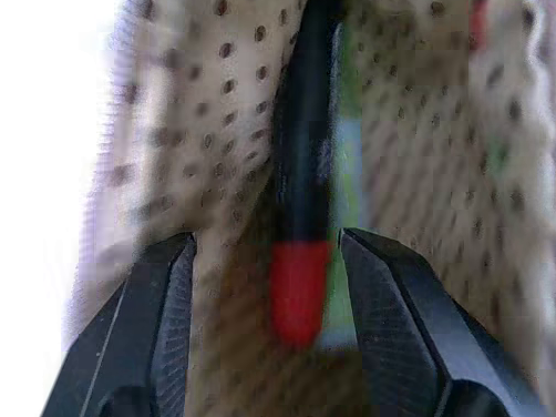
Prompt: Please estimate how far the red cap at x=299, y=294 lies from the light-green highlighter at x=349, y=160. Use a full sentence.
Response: As the crow flies, the red cap at x=299, y=294 to the light-green highlighter at x=349, y=160 is 1.8 inches.

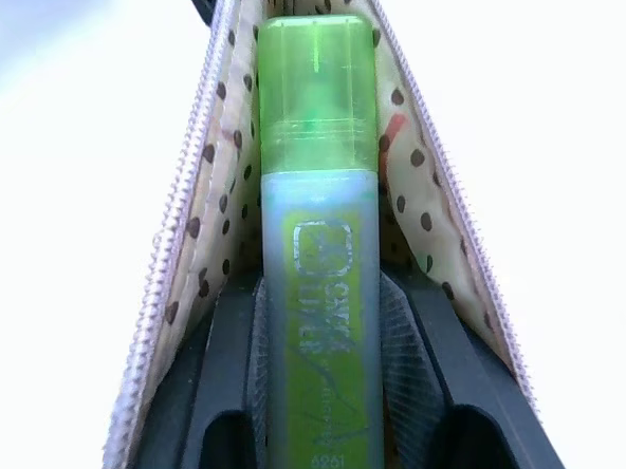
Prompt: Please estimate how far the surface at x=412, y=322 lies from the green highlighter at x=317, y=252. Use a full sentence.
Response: As the crow flies, the surface at x=412, y=322 to the green highlighter at x=317, y=252 is 0.9 inches.

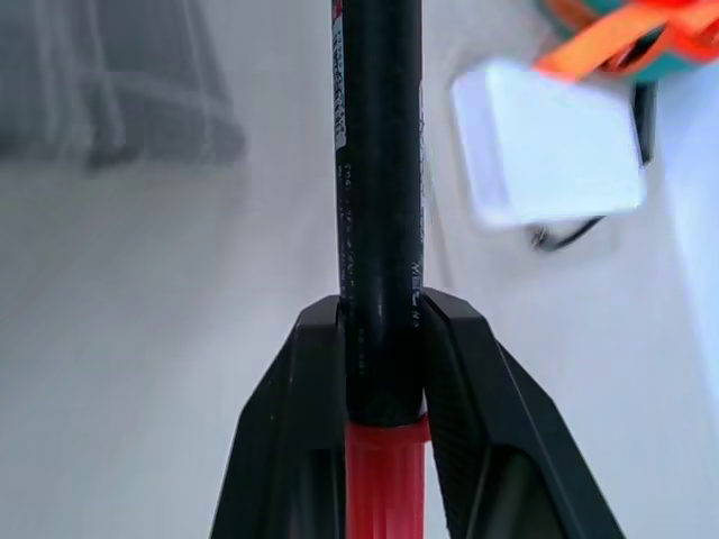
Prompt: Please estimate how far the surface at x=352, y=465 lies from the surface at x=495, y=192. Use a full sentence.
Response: As the crow flies, the surface at x=352, y=465 to the surface at x=495, y=192 is 7.9 inches.

